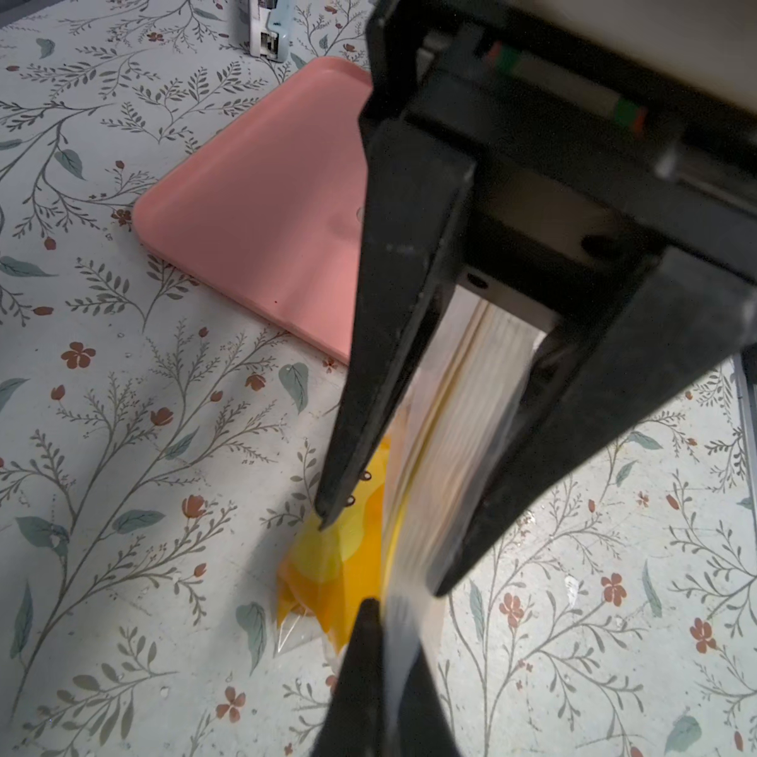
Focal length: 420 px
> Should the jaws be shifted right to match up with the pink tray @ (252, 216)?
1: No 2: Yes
1
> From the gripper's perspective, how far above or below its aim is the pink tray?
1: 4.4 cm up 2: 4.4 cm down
1
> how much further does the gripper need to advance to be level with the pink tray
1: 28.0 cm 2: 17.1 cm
1
